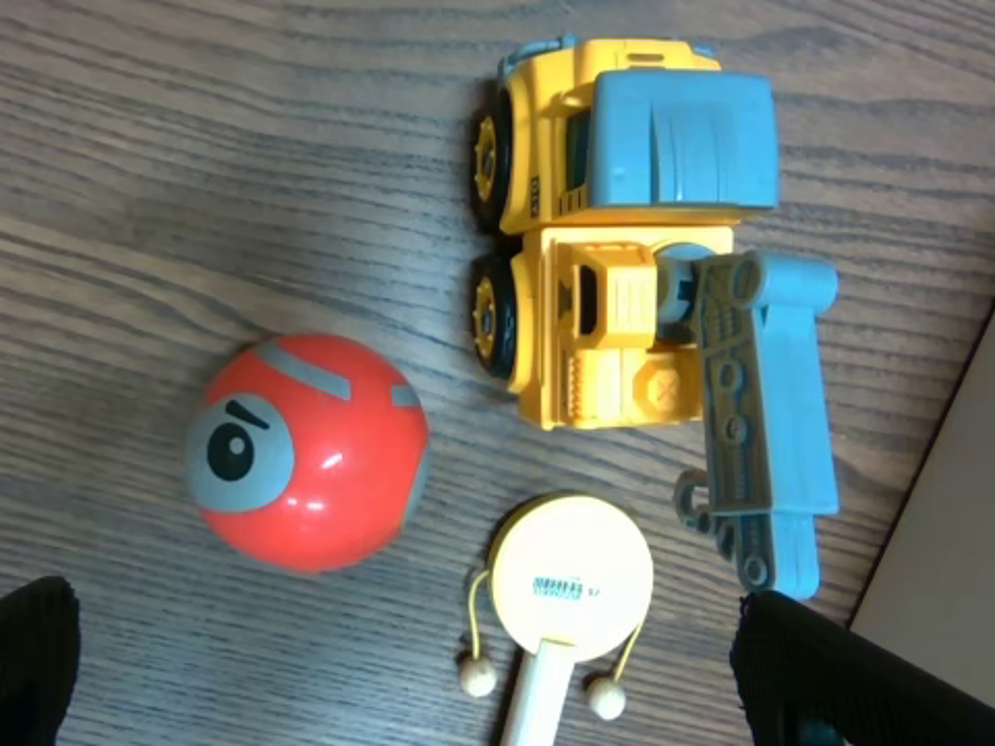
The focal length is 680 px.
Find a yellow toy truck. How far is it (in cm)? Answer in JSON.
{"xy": [622, 133], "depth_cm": 13.2}
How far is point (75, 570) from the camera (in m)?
0.19
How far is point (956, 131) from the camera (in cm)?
21.1
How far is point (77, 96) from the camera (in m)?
0.18
